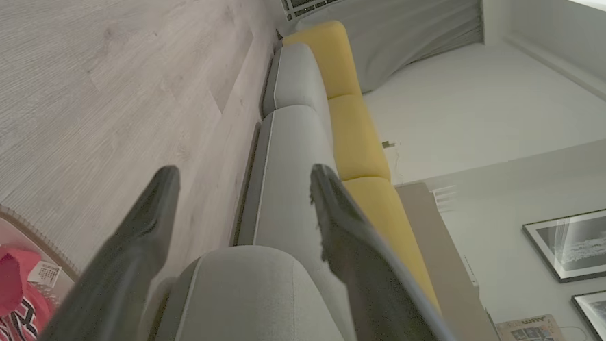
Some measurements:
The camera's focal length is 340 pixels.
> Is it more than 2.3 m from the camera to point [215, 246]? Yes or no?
no
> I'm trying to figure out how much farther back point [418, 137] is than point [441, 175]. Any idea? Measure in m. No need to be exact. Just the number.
0.4
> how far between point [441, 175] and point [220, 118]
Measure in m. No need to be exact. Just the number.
1.7
